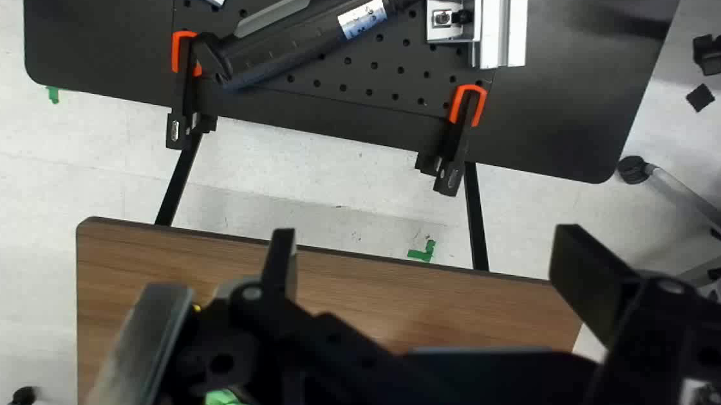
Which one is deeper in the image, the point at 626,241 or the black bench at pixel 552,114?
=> the point at 626,241
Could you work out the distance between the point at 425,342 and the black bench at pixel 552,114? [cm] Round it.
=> 32 cm
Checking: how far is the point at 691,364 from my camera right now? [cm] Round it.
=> 9 cm
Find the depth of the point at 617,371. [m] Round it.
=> 0.09 m
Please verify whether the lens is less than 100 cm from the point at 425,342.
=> yes
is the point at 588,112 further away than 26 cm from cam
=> yes
